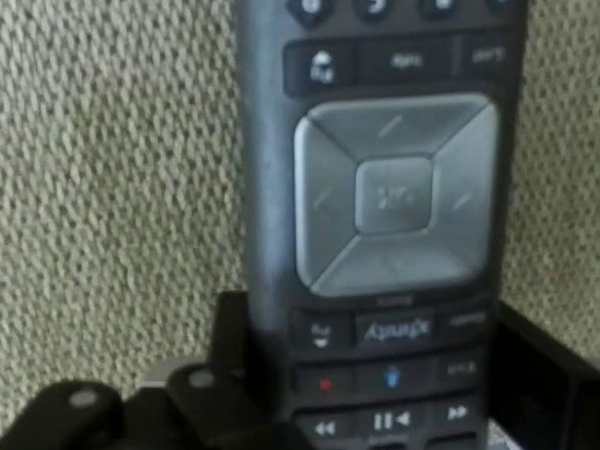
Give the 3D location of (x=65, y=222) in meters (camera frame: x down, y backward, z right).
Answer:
(-0.001, -0.176, -0.056)

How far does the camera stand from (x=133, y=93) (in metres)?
0.174

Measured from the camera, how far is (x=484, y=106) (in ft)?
0.426

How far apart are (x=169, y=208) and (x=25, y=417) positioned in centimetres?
8.0

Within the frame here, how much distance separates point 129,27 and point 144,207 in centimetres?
4.2

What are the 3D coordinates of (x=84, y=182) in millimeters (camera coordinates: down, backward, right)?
(-10, -175, -51)

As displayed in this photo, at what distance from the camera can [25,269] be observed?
176 mm

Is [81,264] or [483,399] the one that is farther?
[81,264]

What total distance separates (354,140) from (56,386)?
0.206 ft

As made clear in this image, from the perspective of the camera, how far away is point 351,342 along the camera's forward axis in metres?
0.139

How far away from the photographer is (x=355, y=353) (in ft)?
0.459

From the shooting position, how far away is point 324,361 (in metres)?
0.139

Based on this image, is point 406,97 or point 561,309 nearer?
point 406,97

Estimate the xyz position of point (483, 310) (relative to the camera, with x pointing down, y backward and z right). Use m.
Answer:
(0.016, -0.143, 0.034)

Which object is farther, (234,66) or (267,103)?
(234,66)

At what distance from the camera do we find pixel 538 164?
201mm

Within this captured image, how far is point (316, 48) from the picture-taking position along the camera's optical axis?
0.121 meters

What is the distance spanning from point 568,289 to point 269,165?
0.123 m

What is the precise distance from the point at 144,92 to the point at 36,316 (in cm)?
6.1

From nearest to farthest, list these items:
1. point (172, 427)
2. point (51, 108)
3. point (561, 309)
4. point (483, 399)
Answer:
1. point (172, 427)
2. point (483, 399)
3. point (51, 108)
4. point (561, 309)

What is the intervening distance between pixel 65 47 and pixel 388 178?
86mm

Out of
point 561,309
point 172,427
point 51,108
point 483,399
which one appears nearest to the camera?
point 172,427

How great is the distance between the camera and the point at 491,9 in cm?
12.5
